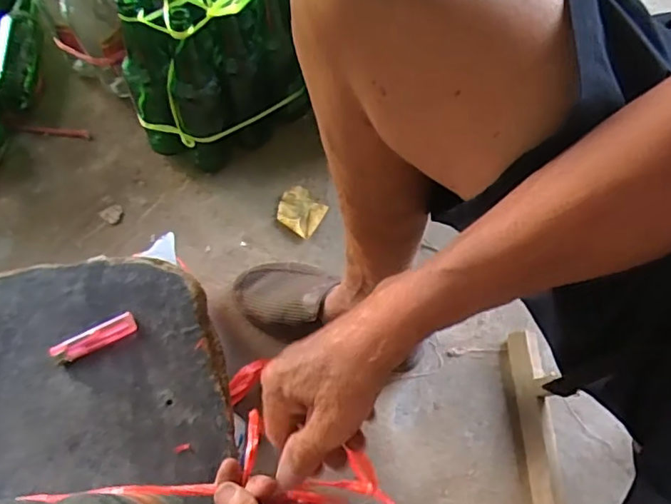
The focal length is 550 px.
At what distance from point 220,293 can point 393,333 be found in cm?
51.0

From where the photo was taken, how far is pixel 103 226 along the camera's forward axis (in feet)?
2.909

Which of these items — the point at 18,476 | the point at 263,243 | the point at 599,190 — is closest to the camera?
the point at 599,190

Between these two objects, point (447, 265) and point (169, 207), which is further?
point (169, 207)

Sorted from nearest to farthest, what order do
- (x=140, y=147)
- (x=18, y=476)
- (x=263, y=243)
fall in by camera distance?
(x=18, y=476), (x=263, y=243), (x=140, y=147)

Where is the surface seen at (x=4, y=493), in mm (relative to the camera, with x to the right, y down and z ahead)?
(-296, 216, 491)

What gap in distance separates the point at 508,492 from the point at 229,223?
0.543 meters

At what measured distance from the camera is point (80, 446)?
500 millimetres

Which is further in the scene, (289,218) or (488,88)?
(289,218)

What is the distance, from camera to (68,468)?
1.608 ft

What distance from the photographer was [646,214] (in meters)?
0.311

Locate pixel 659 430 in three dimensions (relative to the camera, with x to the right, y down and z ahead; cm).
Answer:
(21.7, 11.9, 36.8)

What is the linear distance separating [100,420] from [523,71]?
461mm

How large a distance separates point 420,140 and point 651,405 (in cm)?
24.0

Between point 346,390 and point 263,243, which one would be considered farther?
point 263,243

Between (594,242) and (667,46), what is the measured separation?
5.27 inches

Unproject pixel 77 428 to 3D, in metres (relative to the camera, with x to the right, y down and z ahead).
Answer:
(-0.239, 0.163, 0.508)

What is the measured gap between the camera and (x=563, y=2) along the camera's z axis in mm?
329

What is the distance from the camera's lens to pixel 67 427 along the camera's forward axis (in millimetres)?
509

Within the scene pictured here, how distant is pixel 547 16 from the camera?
0.328m

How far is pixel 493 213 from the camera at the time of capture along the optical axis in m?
0.344

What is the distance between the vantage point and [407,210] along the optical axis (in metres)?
0.506

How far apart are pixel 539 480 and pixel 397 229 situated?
37.8 centimetres
